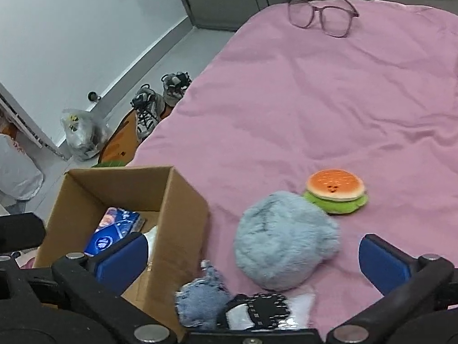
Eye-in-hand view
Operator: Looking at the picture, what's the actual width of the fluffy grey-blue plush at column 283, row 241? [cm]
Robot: Close to 8.8 centimeters.
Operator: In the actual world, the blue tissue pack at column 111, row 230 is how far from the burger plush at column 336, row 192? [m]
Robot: Best guess: 0.259 meters.
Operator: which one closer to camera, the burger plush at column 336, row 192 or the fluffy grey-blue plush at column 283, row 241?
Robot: The fluffy grey-blue plush is in front.
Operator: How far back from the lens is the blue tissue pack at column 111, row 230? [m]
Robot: 0.372 meters from the camera.
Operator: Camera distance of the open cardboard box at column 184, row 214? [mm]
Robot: About 319 millimeters.
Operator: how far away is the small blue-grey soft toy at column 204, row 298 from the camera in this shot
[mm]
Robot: Estimated at 293 millimeters.
